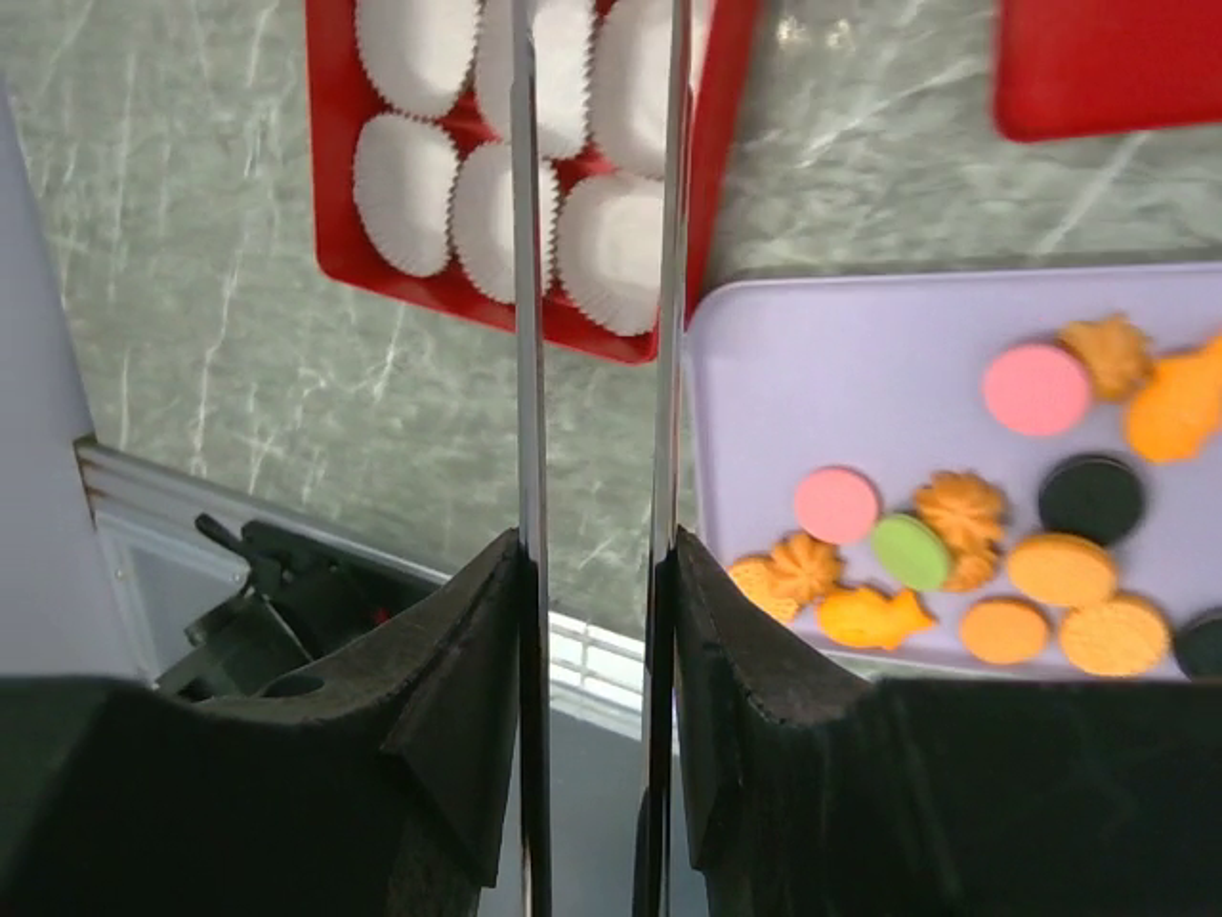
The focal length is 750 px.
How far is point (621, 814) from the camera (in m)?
0.58
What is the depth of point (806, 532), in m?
0.42
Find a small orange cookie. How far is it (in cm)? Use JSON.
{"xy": [1117, 639], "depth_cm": 37.3}
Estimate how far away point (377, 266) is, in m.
0.43
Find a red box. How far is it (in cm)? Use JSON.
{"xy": [346, 100], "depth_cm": 38.5}
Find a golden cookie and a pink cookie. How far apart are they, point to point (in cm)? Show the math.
Golden cookie: at (808, 564), depth ≈ 41.6 cm
Pink cookie: at (1037, 386), depth ≈ 34.0 cm
Gap across the image ≈ 12.6 cm
Depth gap = 41.6 - 34.0 = 7.6 cm
Total distance = sqrt(gap across the image^2 + depth gap^2) = sqrt(12.6^2 + 7.6^2) = 14.7 cm
